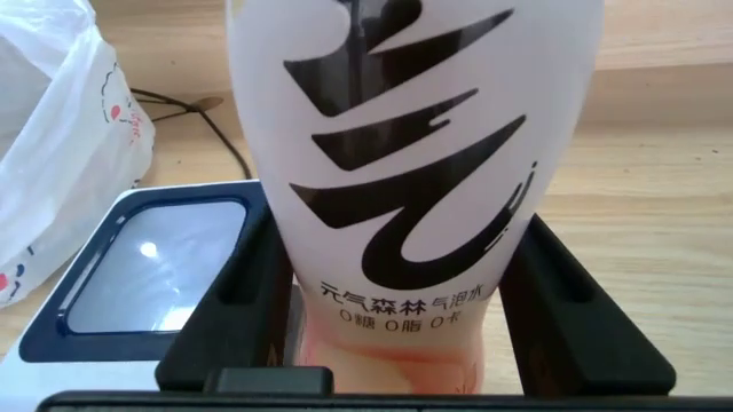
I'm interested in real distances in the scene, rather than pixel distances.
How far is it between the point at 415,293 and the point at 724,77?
419 mm

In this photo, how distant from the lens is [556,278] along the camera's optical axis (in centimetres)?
8.5

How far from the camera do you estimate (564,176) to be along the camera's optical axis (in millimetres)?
270

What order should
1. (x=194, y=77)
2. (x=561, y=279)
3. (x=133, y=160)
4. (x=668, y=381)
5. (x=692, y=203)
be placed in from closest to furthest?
1. (x=668, y=381)
2. (x=561, y=279)
3. (x=692, y=203)
4. (x=133, y=160)
5. (x=194, y=77)

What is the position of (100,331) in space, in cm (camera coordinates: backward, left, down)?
(-14.5, 10.3, 4.9)

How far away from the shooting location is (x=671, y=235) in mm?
219

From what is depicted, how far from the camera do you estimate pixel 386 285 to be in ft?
0.261

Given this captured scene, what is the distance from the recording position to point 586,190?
25.6 cm

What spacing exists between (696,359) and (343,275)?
0.184 m

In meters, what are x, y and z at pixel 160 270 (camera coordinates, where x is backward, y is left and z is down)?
(-0.161, 0.088, 0.028)

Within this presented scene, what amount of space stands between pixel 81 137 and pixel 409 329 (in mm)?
268

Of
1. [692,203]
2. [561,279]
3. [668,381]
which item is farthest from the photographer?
[692,203]

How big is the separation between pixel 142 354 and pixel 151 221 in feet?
0.237

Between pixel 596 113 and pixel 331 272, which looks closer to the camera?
pixel 331 272

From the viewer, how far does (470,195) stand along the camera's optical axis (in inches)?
2.62

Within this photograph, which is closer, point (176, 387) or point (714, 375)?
point (176, 387)

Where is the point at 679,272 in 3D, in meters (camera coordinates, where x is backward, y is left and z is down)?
(-0.200, -0.170, 0.036)

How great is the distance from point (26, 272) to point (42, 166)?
7.3cm

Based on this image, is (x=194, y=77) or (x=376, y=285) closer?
(x=376, y=285)

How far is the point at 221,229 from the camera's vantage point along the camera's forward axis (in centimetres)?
17.3

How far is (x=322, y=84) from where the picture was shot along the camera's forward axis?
56 millimetres

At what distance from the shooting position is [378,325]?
0.088 meters

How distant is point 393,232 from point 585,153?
273mm
